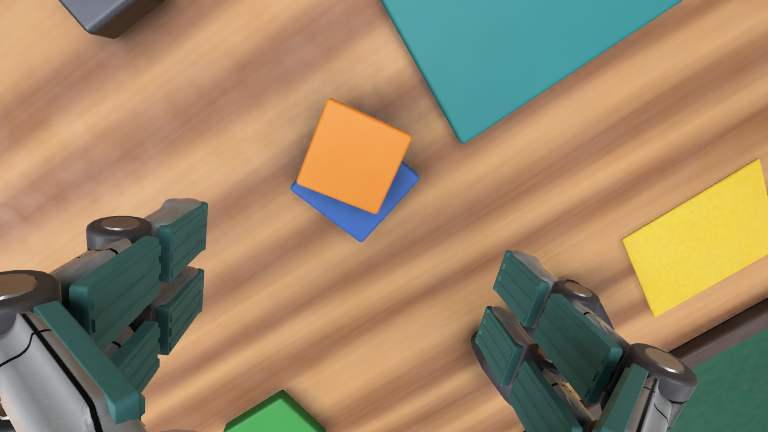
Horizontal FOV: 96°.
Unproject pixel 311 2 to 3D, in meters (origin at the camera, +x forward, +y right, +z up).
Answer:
(0.260, -0.054, 0.159)

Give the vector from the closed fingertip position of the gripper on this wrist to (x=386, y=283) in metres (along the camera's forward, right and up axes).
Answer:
(0.202, 0.014, -0.041)

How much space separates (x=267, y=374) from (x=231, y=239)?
0.16 metres

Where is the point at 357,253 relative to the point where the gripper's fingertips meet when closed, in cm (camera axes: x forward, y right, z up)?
(18.8, -1.4, -1.0)

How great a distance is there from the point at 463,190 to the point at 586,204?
127 mm

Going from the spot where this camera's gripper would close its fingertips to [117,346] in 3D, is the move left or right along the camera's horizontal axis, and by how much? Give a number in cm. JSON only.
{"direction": "left", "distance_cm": 6.0}

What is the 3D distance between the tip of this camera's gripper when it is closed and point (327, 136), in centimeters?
14.6

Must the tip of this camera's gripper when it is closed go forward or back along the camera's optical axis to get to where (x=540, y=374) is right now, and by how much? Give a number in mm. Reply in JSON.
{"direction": "back", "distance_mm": 27}

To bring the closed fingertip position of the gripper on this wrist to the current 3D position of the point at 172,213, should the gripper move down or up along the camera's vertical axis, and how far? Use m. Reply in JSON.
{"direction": "up", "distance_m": 0.027}

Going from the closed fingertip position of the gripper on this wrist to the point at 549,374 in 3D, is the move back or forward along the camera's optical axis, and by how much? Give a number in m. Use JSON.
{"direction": "back", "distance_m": 0.026}

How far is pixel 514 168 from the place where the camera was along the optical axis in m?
0.32

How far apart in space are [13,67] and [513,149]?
395mm

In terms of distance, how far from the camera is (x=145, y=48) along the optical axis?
0.26 metres

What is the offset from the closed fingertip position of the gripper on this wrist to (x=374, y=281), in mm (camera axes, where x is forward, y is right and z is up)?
(200, 2, -39)

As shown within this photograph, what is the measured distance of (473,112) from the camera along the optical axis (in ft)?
0.95

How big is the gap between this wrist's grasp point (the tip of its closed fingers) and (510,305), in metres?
0.06

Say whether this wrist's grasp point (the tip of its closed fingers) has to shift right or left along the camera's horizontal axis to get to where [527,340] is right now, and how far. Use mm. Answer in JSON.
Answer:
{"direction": "right", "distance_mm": 68}

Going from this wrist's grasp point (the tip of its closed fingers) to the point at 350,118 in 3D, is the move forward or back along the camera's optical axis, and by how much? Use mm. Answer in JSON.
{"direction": "forward", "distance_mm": 111}

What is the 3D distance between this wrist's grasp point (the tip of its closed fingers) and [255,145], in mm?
193

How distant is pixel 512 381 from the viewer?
5.43 inches
